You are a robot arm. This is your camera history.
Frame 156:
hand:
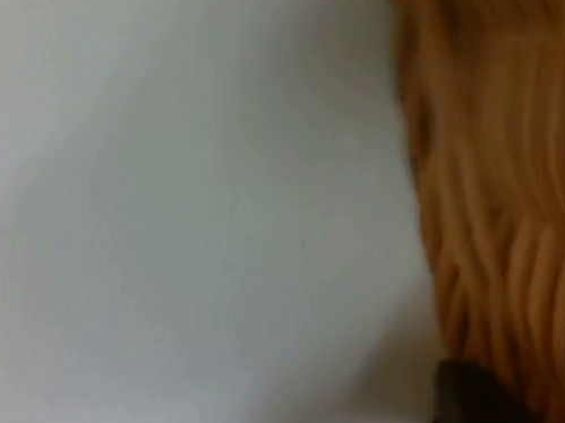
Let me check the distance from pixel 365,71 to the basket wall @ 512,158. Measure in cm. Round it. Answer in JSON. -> {"estimate_cm": 3}
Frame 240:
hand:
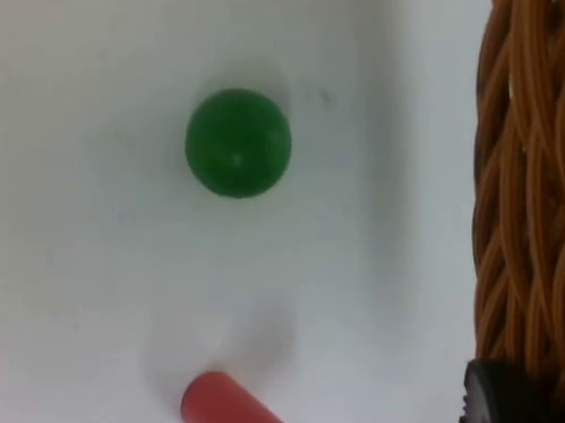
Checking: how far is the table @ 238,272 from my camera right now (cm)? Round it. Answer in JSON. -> {"estimate_cm": 32}
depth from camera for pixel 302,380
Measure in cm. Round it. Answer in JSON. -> {"estimate_cm": 33}
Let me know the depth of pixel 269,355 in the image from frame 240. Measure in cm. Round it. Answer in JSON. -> {"estimate_cm": 33}
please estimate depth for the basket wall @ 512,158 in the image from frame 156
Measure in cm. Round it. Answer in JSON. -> {"estimate_cm": 10}
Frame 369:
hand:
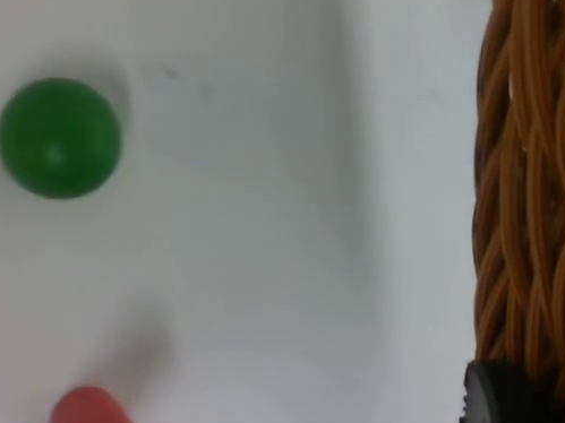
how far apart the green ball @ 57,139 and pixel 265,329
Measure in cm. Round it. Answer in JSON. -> {"estimate_cm": 14}
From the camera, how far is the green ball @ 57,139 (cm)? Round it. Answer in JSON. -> {"estimate_cm": 24}
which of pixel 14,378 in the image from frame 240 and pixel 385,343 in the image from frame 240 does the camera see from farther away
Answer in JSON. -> {"estimate": "pixel 385,343 in the image from frame 240"}
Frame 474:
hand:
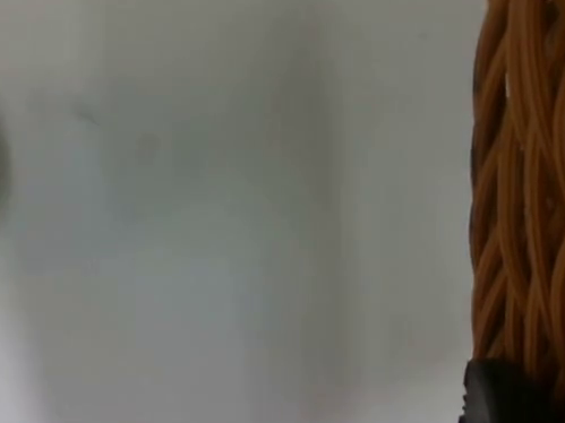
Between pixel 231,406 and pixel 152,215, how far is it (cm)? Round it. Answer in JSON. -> {"estimate_cm": 7}
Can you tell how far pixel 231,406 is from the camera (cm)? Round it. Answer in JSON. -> {"estimate_cm": 22}
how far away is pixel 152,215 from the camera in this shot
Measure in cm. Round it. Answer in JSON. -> {"estimate_cm": 19}
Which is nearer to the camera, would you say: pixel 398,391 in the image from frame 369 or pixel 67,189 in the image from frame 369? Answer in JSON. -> {"estimate": "pixel 67,189 in the image from frame 369"}
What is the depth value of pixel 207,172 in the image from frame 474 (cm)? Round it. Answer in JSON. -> {"estimate_cm": 20}
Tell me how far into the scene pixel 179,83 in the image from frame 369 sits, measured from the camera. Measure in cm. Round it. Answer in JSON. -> {"estimate_cm": 30}
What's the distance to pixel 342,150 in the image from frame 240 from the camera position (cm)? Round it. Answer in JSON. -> {"estimate_cm": 33}
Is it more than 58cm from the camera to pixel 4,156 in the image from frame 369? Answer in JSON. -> {"estimate": false}
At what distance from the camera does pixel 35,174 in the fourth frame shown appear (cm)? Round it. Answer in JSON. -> {"estimate_cm": 18}
